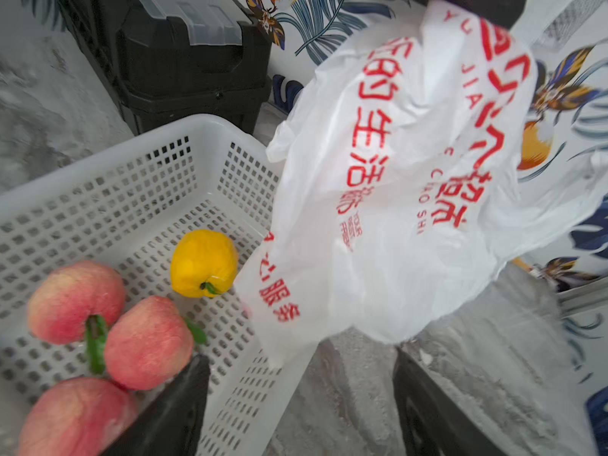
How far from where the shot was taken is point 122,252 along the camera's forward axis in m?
0.302

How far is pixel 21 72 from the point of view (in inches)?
15.54

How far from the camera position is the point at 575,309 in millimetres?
501

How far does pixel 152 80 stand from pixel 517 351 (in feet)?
2.223

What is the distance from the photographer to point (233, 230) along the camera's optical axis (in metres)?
0.378

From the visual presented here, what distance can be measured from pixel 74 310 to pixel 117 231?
10.4cm

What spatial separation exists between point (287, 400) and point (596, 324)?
603 millimetres

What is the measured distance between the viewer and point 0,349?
228 millimetres

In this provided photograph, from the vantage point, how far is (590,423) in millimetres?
427

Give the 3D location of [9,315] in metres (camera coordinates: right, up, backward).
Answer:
(-0.276, -0.077, -0.240)

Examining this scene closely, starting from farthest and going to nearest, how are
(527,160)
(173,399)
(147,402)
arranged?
(527,160) → (147,402) → (173,399)

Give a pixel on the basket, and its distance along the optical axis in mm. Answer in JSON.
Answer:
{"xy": [68, 190], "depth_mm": 227}

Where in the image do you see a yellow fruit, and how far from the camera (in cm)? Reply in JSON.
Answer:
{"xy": [203, 263], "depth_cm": 27.1}

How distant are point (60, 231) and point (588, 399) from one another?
79.4 centimetres

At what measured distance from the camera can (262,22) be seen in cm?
51.8

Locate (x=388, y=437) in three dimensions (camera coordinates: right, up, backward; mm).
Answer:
(100, -230, -305)

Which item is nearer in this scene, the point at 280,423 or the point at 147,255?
the point at 280,423

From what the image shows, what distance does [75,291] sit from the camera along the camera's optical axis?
0.714ft

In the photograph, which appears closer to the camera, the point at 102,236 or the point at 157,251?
the point at 102,236

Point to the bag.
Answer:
[404,178]
